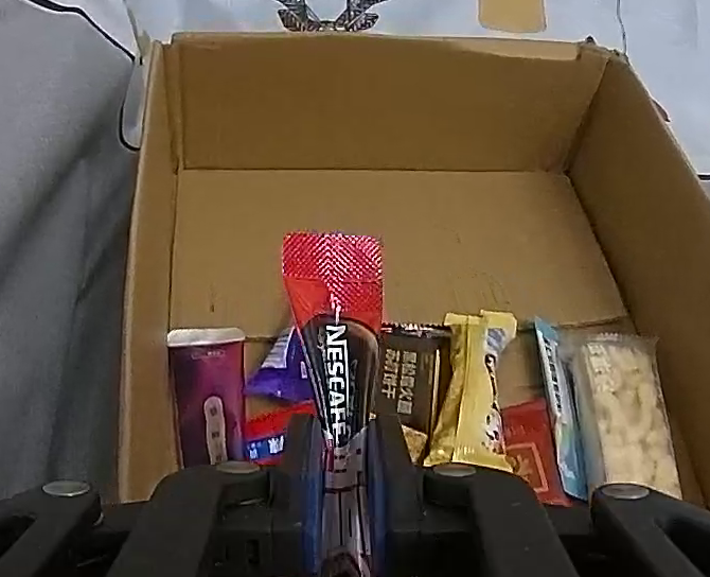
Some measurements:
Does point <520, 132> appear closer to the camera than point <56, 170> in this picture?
no
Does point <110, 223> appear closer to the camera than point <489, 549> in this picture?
no
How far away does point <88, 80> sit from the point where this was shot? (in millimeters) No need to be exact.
407 mm
